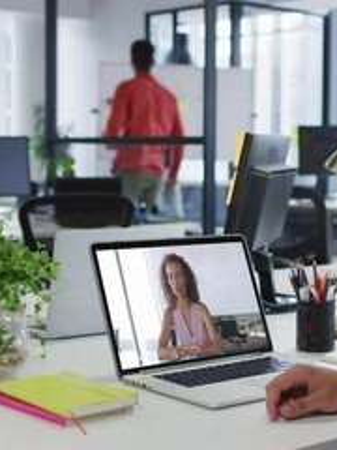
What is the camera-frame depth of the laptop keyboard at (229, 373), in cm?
168.7
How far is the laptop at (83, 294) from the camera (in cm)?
196.0
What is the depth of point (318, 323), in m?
1.90
